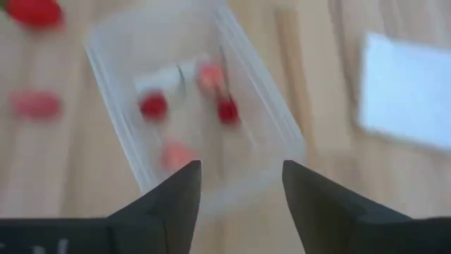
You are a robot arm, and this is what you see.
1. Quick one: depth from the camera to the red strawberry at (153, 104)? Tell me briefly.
Maybe 22.1 cm.
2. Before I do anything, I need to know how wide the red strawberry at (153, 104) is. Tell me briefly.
That'd be about 2.6 cm.
